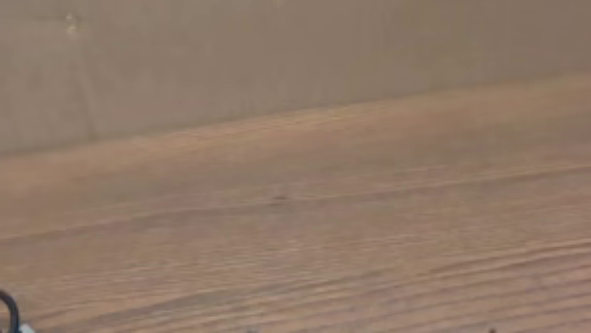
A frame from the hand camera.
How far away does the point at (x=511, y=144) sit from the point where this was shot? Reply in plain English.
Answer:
The point at (x=511, y=144) sits about 0.529 m away.
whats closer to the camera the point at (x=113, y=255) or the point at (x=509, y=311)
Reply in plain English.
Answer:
the point at (x=509, y=311)
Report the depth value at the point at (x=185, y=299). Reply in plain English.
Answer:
0.409 m or so.
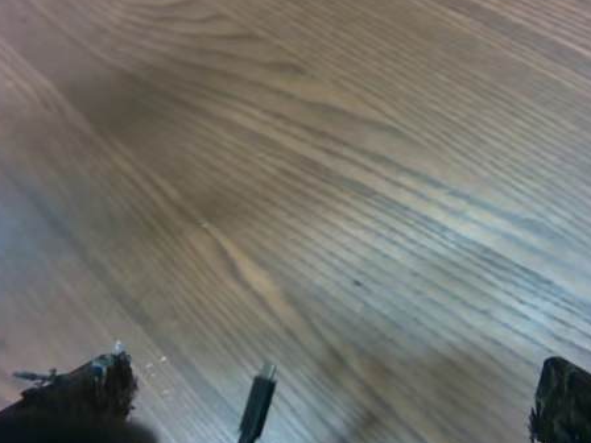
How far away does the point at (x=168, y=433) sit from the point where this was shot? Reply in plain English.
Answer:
The point at (x=168, y=433) sits about 0.271 m away.
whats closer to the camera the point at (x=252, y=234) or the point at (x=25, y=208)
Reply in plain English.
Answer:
the point at (x=252, y=234)
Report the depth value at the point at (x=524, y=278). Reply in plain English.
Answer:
0.216 m or so.
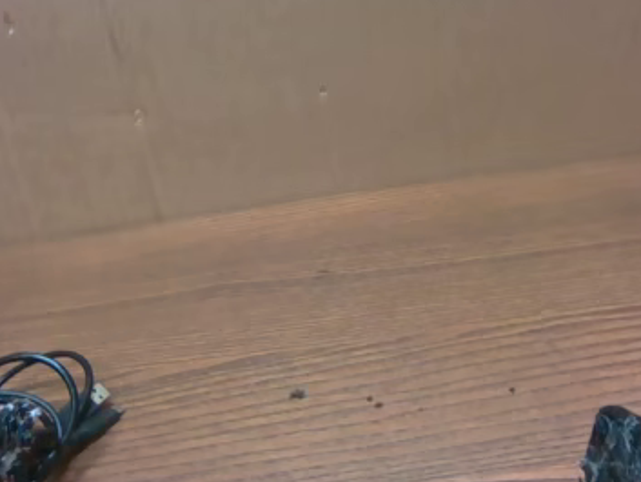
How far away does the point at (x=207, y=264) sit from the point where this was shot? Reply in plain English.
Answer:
The point at (x=207, y=264) sits about 0.542 m away.
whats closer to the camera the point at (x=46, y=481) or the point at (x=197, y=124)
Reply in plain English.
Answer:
the point at (x=46, y=481)
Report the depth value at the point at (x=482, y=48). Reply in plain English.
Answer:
0.579 m or so.
